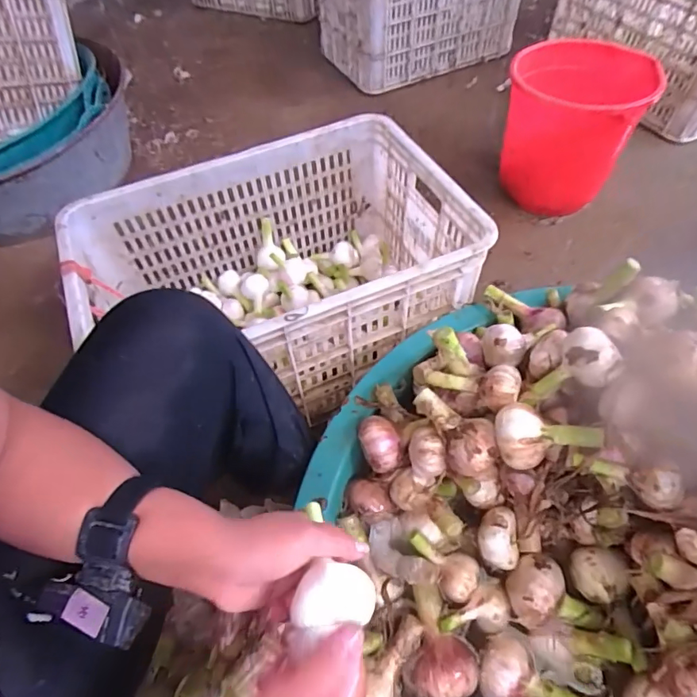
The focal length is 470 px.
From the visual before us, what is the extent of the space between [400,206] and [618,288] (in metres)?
0.406

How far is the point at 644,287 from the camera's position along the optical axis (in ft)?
1.820

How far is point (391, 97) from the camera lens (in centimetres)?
145.6

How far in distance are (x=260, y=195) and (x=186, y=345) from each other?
48.6 cm

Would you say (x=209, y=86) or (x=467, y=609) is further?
(x=209, y=86)

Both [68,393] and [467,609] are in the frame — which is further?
[467,609]

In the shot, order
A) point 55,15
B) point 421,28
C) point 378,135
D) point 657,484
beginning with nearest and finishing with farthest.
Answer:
1. point 657,484
2. point 378,135
3. point 55,15
4. point 421,28

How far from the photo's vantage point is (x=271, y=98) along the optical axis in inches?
58.75

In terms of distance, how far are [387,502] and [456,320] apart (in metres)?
0.267

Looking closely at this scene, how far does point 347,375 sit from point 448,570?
1.017ft

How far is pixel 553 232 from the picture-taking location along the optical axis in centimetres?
102.3

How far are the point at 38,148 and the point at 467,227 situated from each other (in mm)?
865

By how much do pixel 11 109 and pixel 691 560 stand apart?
1.297m

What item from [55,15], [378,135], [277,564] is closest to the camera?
[277,564]

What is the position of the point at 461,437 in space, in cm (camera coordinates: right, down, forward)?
(11.0, 8.7, 45.8)

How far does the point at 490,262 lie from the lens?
1023 millimetres

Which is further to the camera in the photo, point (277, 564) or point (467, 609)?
point (467, 609)

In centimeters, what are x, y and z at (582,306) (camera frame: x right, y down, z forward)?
(29.5, -5.4, 59.5)

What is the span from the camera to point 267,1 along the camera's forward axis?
5.742 feet

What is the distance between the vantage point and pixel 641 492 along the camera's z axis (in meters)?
0.383

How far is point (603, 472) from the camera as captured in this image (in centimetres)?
40.9

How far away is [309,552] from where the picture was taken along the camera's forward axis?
336mm

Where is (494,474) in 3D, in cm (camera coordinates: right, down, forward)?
(15.5, 13.4, 50.3)
